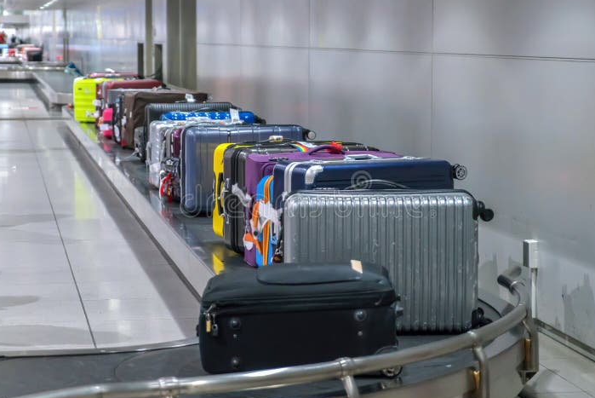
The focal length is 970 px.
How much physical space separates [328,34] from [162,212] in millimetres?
2477

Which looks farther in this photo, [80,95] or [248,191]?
[80,95]

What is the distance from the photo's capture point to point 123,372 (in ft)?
12.3

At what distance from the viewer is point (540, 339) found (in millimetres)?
5186

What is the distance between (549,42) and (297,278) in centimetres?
239

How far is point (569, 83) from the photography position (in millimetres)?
4919

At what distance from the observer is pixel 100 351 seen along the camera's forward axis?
4.02 metres

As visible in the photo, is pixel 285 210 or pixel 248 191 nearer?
pixel 285 210

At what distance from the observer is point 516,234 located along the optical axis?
550 cm

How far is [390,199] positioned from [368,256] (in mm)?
248

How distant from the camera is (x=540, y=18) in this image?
5172 millimetres

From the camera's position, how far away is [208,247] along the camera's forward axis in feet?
19.8

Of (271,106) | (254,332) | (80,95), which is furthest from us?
(80,95)

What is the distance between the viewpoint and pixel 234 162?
219 inches

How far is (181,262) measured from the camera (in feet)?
21.0

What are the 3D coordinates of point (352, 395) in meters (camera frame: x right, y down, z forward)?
(0.17, 0.60, 3.00)

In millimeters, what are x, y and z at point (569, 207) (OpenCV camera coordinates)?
(1389, 43, 4946)

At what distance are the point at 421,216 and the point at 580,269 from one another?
52.3 inches

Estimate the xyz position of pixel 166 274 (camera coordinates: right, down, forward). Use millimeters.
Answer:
(-963, 557, 7167)

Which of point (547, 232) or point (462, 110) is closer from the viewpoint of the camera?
point (547, 232)

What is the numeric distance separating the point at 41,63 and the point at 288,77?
33.5m

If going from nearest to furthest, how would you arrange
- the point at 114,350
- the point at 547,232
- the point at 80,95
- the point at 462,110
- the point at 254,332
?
1. the point at 254,332
2. the point at 114,350
3. the point at 547,232
4. the point at 462,110
5. the point at 80,95

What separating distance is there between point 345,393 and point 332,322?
0.31 m
